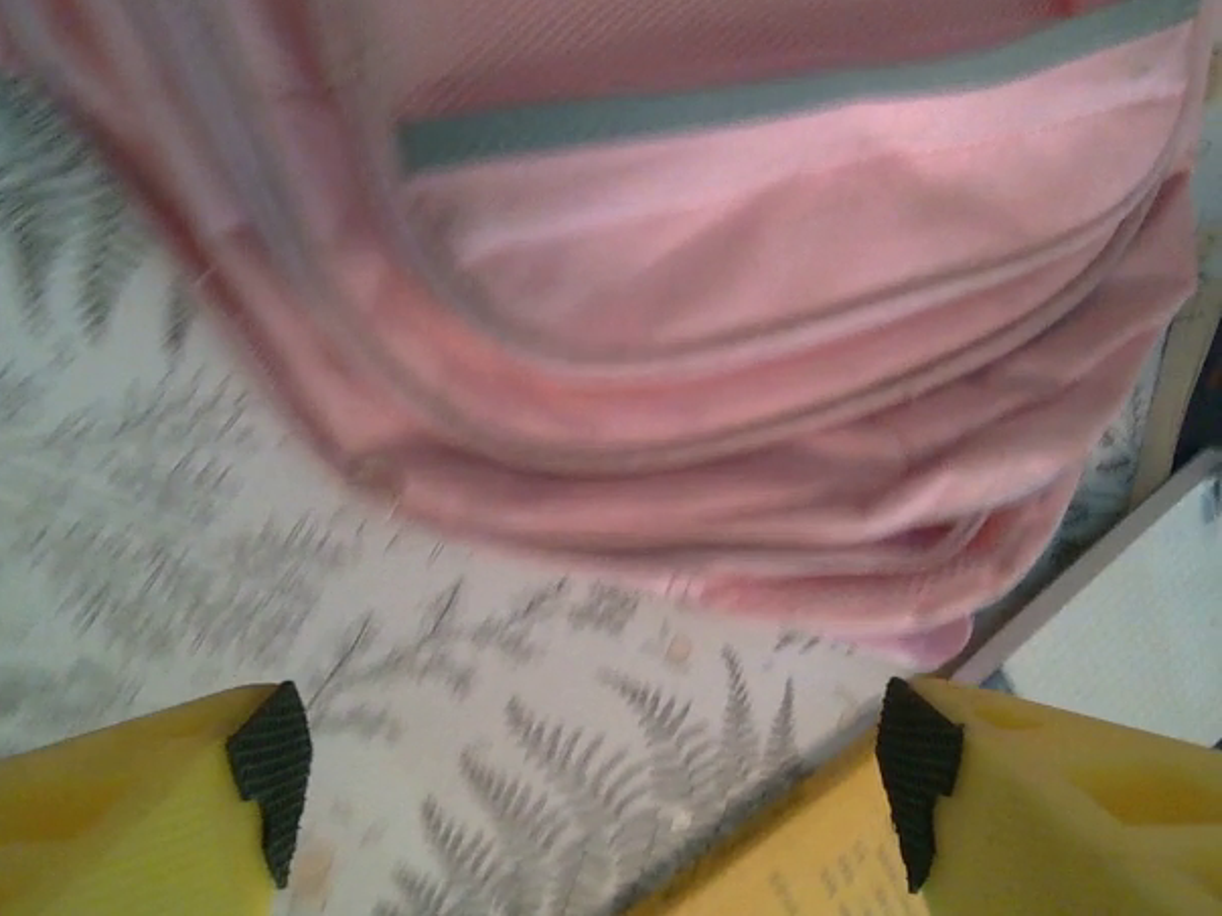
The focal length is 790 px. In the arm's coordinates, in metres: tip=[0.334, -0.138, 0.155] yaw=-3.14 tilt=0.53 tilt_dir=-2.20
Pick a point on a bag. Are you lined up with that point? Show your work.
Bag: pixel (738, 276)
Spot straight below the gripper: (433, 540)
Offset right in the image ≈ 0.058 m
Offset up in the image ≈ 0.065 m
Image right, in the arm's axes = (cos(yaw), sin(yaw)) = (cos(-3.14), sin(-3.14)) = (-1.000, -0.002)
Image up, in the arm's axes = (-sin(yaw), cos(yaw)) = (0.002, -1.000)
Move = offset right * image right + offset up * image up = 0.058 * (-1.000, -0.002) + 0.065 * (0.002, -1.000) = (-0.058, -0.065) m
New position = tip + move = (0.334, -0.138) + (-0.058, -0.065) = (0.276, -0.203) m
Length of the move = sqrt((-0.058)^2 + (-0.065)^2) = 0.087 m
Lined up (within 0.02 m)? 0.087 >= 0.02, so no
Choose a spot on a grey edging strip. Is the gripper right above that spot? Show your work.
Grey edging strip: pixel (454, 140)
Spot straight below the gripper: (433, 540)
Offset right in the image ≈ -0.005 m (as if seen from straight overhead; perspective puts the point's pixel right of the landing spot)
Offset up in the image ≈ 0.086 m
Image right, in the arm's axes = (cos(yaw), sin(yaw)) = (cos(-3.14), sin(-3.14)) = (-1.000, -0.002)
Image up, in the arm's axes = (-sin(yaw), cos(yaw)) = (0.002, -1.000)
Move = offset right * image right + offset up * image up = -0.005 * (-1.000, -0.002) + 0.086 * (0.002, -1.000) = (0.005, -0.086) m
New position = tip + move = (0.334, -0.138) + (0.005, -0.086) = (0.339, -0.224) m
Length of the move = sqrt(0.005^2 + (-0.086)^2) = 0.086 m
Lined up (within 0.02 m)? 0.086 >= 0.02, so no
